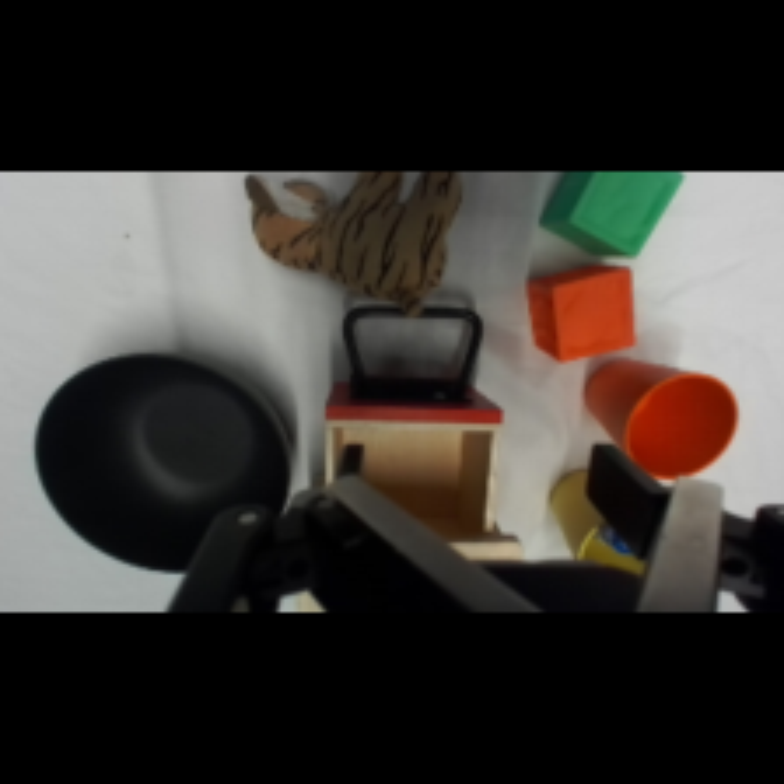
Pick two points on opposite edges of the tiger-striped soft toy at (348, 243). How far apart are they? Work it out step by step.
Actual size ≈ 12.3 cm
Edges: (260, 243), (446, 243)
Size in the image = 446 − 260 = 186 px
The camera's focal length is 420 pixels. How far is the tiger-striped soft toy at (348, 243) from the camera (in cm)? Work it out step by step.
Depth = focal length × actual size / size in the image = 420 × 12.3 / 186 = 27.8 cm
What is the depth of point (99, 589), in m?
0.42
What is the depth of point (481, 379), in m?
0.37
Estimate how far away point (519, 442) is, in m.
0.39
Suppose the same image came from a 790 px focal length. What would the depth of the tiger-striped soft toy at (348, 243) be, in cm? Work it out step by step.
Depth = focal length × actual size / size in the image = 790 × 12.3 / 186 = 52.2 cm
